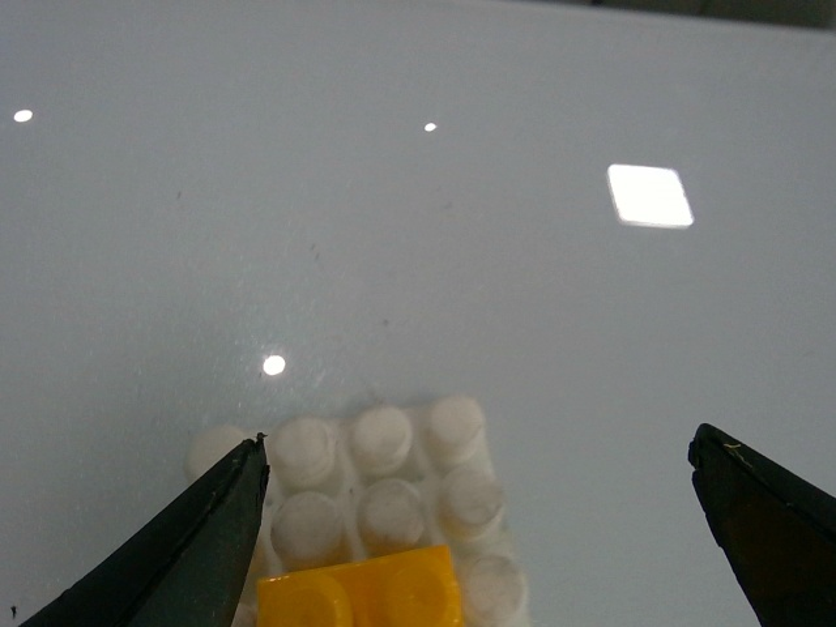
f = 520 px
Tell me the sideways distance I'd have to cover to line up with the yellow block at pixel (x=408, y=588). Report lengths in cm. Number only. Use signs: + is right.
-1.2

If we only count the gripper's forward direction, how far is the yellow block from the fingertips (cm)? Number only.
1.5

In the wrist-mounted camera's picture, how far above or below the tool's aim does the yellow block appear (cm)? Number only. Count up as positive.
-7.4

